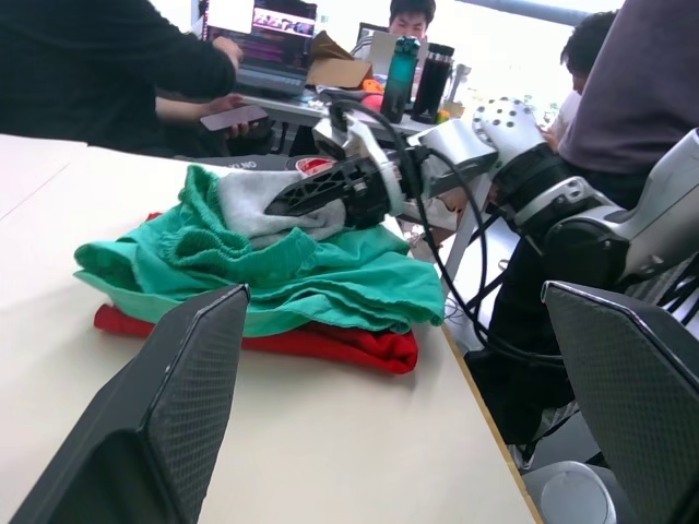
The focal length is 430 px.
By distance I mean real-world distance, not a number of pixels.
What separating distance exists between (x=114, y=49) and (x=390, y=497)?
38.56 inches

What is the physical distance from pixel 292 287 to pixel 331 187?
9.8cm

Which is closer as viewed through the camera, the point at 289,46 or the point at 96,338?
the point at 96,338

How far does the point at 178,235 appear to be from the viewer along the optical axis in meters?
0.288

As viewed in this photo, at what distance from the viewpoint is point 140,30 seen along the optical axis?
33.93 inches

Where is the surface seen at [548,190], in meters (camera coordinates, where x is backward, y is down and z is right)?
(-0.356, -0.059, 0.169)

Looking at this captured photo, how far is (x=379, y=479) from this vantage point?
0.234m

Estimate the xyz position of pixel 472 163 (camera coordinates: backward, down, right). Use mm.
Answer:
(-367, -84, 107)

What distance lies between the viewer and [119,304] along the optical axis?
0.859ft

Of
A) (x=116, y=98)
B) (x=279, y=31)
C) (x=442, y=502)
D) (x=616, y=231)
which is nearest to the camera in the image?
(x=442, y=502)

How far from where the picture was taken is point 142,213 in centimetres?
42.4

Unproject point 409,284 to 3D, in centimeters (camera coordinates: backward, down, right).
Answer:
(-32.7, 1.8, 4.7)

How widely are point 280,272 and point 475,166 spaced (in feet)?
0.630

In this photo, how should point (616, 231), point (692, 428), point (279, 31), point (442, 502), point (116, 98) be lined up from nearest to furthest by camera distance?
point (692, 428) < point (442, 502) < point (616, 231) < point (116, 98) < point (279, 31)

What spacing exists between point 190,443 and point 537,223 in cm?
35.7

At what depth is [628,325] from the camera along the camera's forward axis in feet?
0.232

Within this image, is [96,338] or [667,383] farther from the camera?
[96,338]

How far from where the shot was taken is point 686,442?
0.198 feet

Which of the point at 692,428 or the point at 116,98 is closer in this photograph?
the point at 692,428

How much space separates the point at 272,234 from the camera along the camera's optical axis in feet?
1.138

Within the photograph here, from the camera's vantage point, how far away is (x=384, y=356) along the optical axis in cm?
29.4

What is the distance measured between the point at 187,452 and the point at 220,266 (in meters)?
0.242
